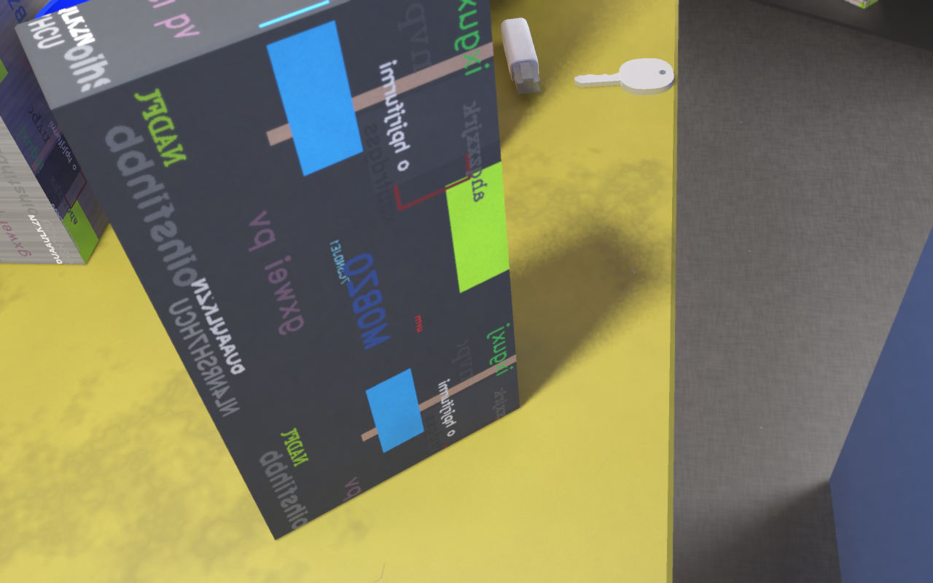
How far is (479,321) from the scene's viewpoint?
283 millimetres

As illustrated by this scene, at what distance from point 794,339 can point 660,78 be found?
90.6cm

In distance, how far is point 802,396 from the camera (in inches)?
47.18

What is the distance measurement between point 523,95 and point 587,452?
21.5 centimetres

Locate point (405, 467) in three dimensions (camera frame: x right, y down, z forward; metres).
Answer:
(-0.021, 0.062, 0.314)

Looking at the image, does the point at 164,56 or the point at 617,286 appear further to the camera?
the point at 617,286

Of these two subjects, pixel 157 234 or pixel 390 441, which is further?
pixel 390 441

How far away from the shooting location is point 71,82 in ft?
0.576

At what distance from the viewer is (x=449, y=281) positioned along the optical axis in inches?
10.37

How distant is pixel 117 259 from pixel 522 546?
9.06 inches

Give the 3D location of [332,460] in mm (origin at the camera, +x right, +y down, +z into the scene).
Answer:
(-44, 55, 289)

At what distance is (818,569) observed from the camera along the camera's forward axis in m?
1.037

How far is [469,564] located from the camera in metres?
0.290

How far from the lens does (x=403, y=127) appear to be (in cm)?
21.8

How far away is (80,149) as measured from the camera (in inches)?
7.06

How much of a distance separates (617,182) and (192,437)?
21.4 cm

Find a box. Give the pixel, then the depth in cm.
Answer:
(304, 219), 22.0 cm

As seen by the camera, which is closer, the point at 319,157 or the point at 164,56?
the point at 164,56
